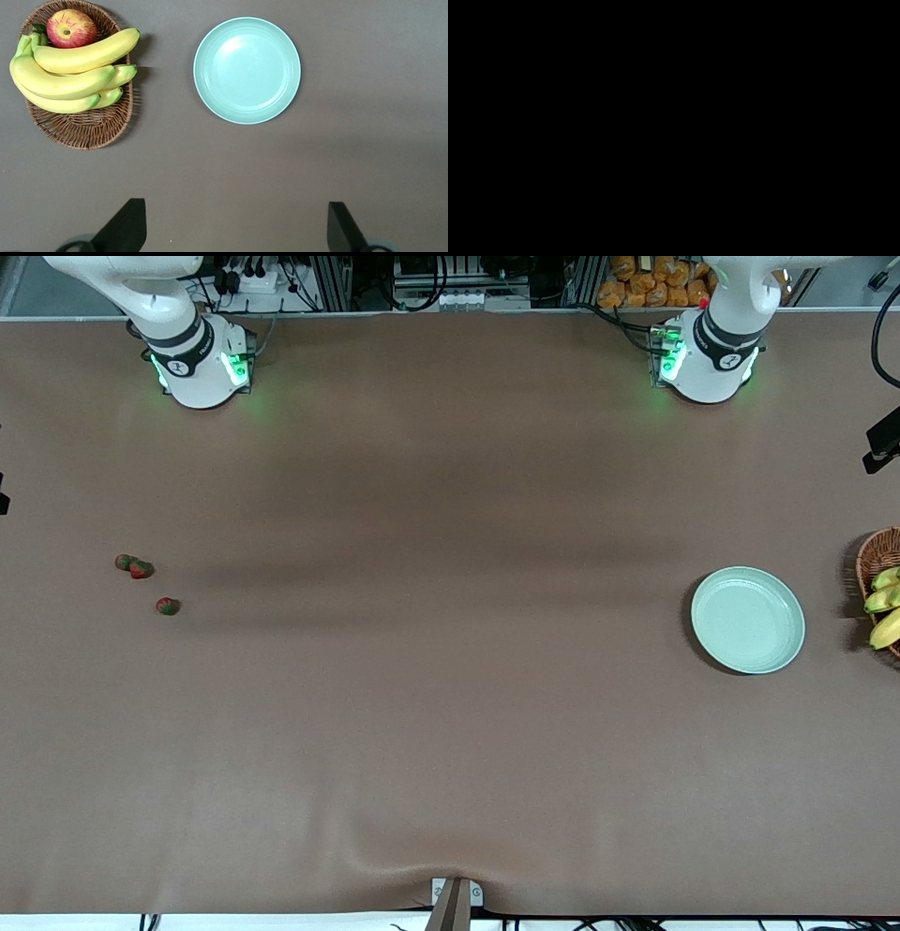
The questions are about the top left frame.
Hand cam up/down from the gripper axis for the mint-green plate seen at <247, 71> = Up.
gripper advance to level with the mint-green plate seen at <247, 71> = 440 mm.
